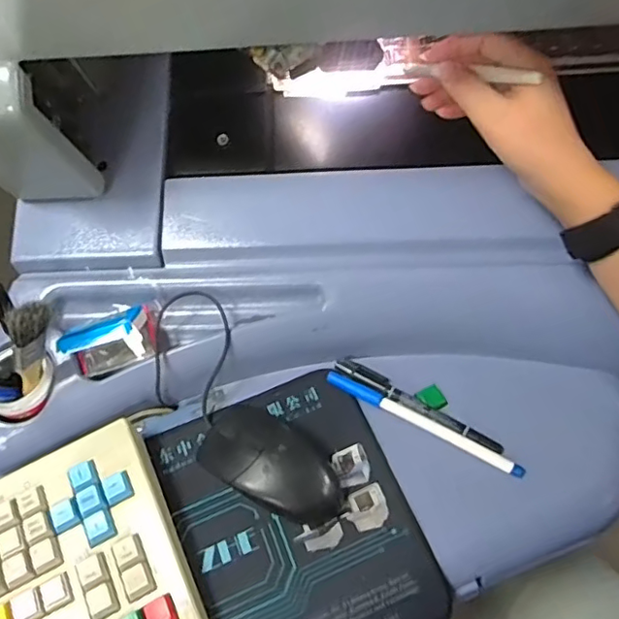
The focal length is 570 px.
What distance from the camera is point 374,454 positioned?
0.433 m

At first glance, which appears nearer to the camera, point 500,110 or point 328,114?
point 500,110

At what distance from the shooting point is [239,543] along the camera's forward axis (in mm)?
405

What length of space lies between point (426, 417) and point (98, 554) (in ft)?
0.824

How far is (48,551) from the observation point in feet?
1.263

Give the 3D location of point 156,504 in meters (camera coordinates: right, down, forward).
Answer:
(-0.106, 0.136, 0.398)

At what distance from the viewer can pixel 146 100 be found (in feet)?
1.565

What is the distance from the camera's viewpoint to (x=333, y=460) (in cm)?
43.1

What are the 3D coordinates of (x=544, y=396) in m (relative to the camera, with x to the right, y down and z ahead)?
(0.191, 0.070, 0.462)

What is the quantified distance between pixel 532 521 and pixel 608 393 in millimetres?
118

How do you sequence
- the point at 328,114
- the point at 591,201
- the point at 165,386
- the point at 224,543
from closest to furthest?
1. the point at 591,201
2. the point at 224,543
3. the point at 165,386
4. the point at 328,114

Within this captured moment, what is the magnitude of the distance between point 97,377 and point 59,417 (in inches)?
1.93

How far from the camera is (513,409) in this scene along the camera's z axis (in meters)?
0.468

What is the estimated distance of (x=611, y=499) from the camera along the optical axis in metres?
0.438

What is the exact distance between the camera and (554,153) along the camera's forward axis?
0.368 m

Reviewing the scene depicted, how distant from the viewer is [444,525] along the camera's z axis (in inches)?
18.24

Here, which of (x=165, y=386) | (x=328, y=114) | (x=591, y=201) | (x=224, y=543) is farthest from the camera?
(x=328, y=114)

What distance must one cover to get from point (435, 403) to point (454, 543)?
4.56 inches

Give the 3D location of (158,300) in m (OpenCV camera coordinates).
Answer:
(-0.122, -0.007, 0.460)

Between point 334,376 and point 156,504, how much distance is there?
16.3cm

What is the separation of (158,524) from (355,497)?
140mm

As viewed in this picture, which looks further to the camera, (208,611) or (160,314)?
(160,314)

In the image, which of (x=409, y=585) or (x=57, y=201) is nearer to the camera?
(x=409, y=585)
